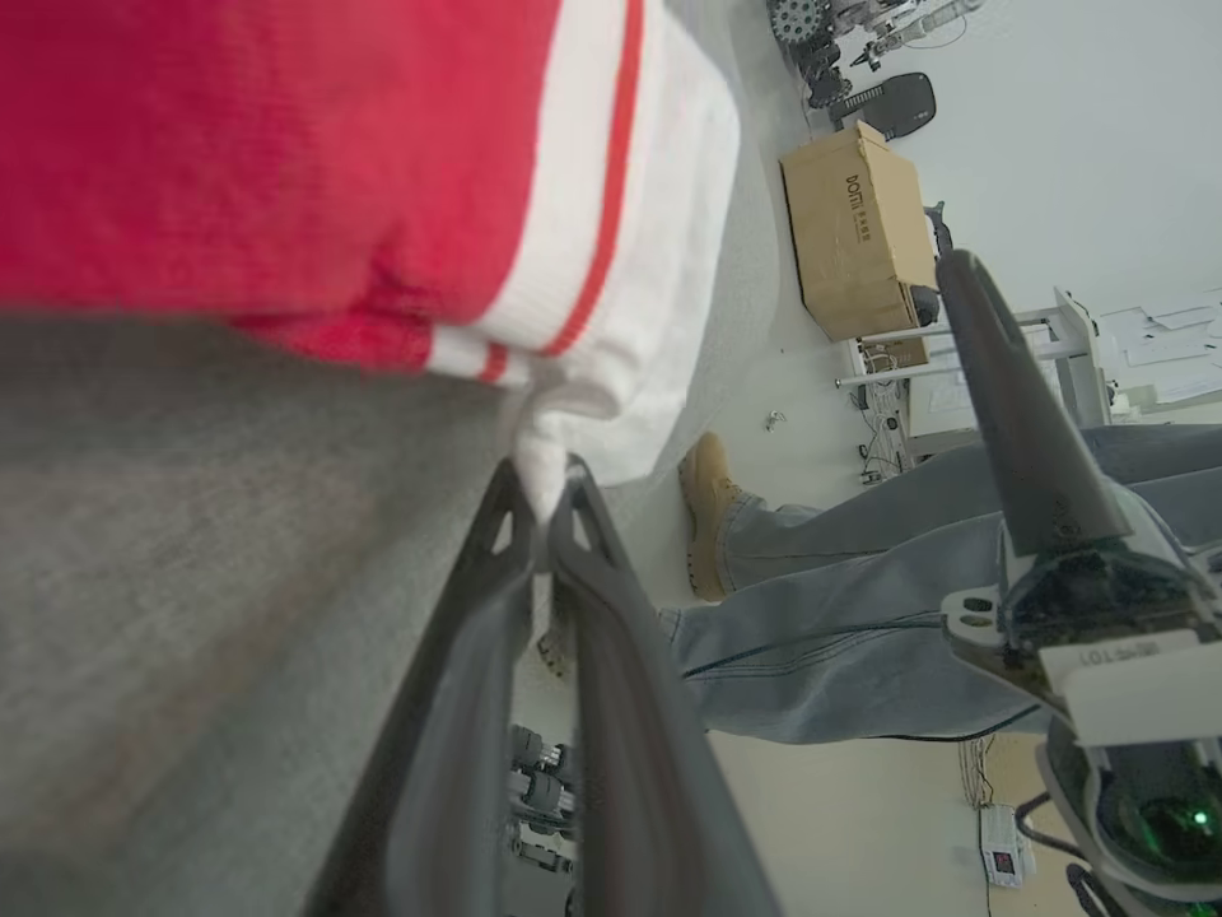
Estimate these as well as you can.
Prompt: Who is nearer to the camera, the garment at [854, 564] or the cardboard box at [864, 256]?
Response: the garment

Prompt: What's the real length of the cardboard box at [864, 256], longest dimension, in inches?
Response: about 26.3in

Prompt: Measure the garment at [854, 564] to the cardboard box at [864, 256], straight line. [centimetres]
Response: about 163.4cm

